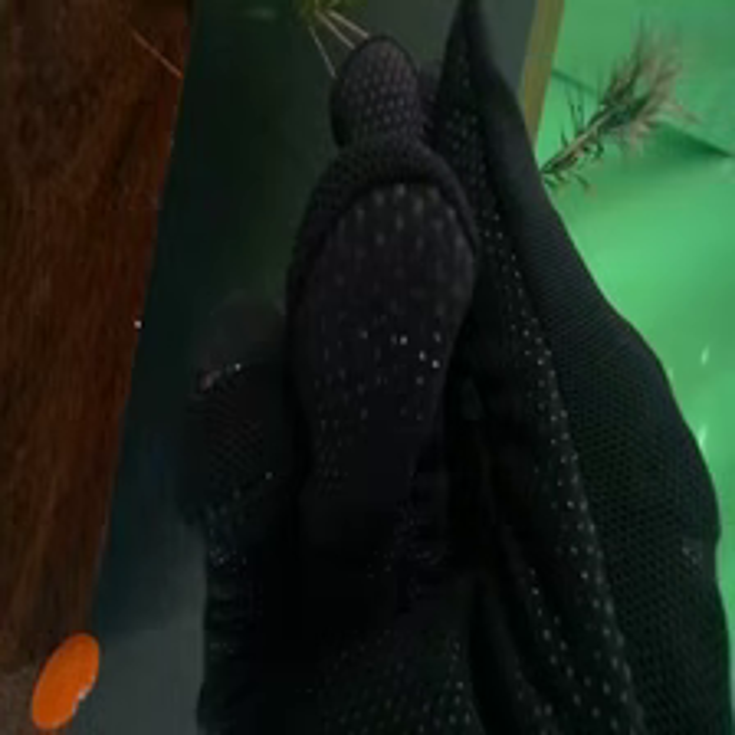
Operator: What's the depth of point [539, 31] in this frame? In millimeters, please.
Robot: approx. 379 mm
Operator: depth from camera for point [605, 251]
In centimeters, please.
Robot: approx. 109.8 cm
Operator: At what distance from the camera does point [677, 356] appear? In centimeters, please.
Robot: approx. 100.5 cm
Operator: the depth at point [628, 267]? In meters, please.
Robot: approx. 1.072 m
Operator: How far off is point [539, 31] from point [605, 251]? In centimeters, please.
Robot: approx. 89.0 cm
